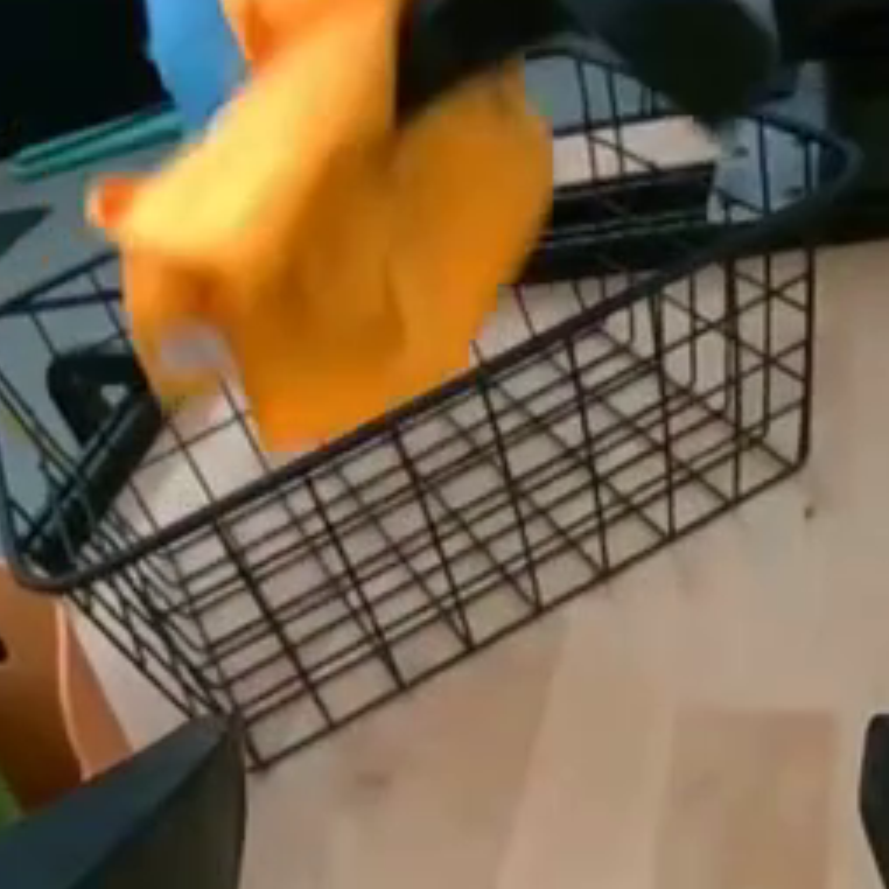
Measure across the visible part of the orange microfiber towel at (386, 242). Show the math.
Real size ~ 10.3 cm
Opposite edges: (212, 133), (488, 306)
Apparent size = sqrt((488 - 212)**2 + (306 - 133)**2) = 326 px
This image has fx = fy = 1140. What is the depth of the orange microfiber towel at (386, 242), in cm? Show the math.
Distance = focal length * real size / apparent size = 1140 * 10.3 / 326 = 36.0 cm
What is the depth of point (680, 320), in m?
0.537
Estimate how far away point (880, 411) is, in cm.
45.0
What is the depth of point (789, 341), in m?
0.502
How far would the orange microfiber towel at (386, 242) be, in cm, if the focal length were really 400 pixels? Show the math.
Distance = focal length * real size / apparent size = 400 * 10.3 / 326 = 12.6 cm
